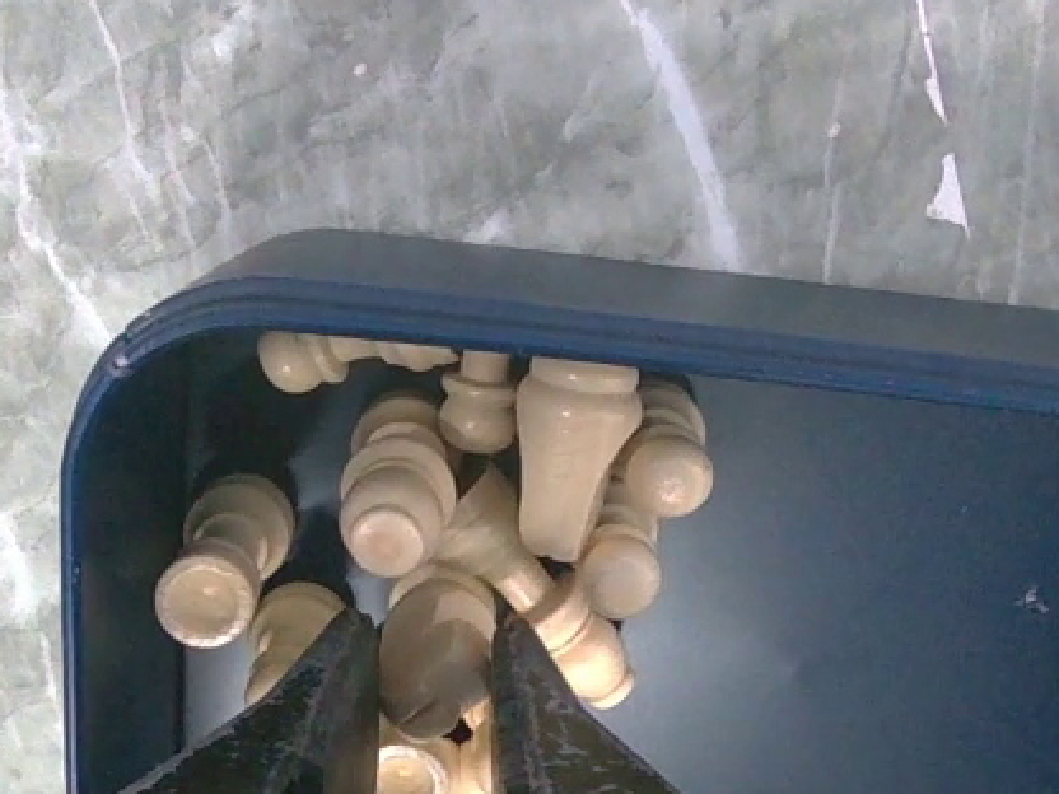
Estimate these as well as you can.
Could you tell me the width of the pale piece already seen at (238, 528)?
Somewhere near 0.4 in.
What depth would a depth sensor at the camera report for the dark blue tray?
About 7.2 in.
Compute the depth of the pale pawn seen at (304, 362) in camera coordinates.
Around 6.1 in.
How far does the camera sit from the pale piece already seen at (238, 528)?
The camera is 6.2 in from the pale piece already seen at (238, 528).
